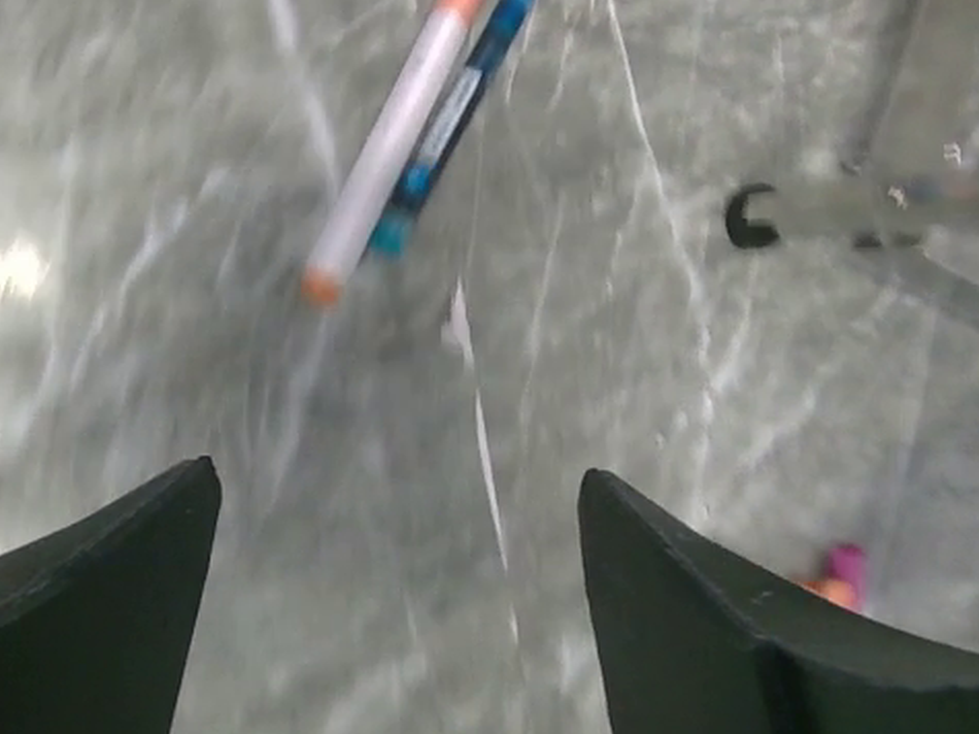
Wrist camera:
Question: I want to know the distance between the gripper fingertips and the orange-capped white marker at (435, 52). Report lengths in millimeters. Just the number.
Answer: 148

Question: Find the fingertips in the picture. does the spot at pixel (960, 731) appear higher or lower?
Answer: lower

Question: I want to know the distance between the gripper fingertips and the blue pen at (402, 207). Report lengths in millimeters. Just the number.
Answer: 115

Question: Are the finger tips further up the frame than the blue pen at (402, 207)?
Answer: no

